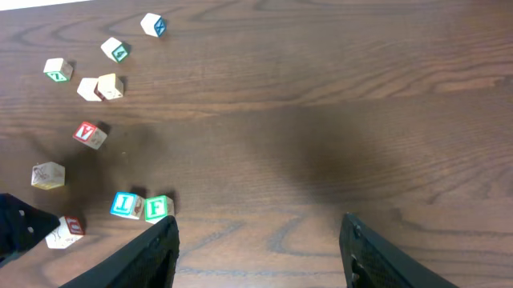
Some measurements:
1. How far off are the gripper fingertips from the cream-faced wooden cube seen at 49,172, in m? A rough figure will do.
0.42
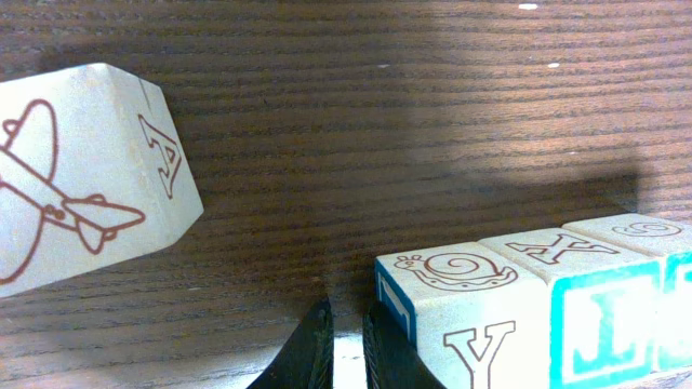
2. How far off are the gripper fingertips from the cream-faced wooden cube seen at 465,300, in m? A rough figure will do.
0.04
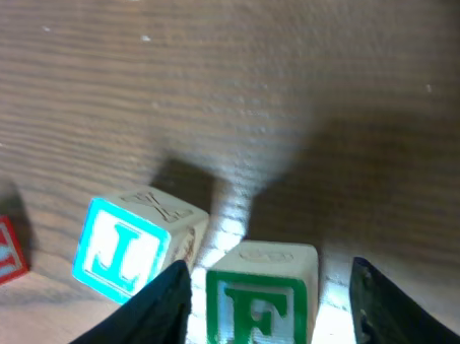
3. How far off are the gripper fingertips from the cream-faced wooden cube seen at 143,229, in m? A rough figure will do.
0.04
